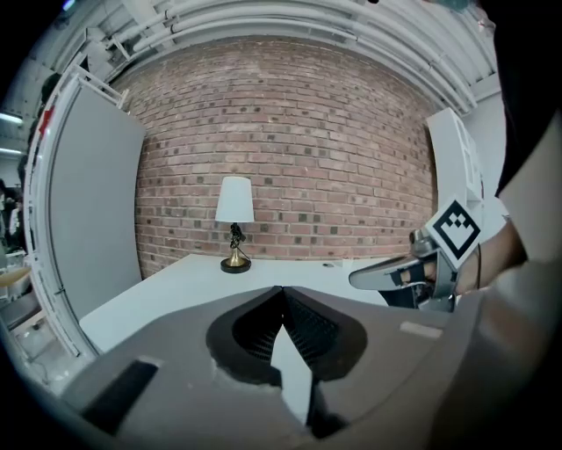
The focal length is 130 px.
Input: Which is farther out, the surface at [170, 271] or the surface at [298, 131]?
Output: The surface at [298, 131].
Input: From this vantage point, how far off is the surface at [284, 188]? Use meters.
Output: About 0.653 m.
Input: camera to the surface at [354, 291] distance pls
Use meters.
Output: About 0.420 m.
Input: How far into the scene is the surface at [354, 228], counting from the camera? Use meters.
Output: About 0.700 m.
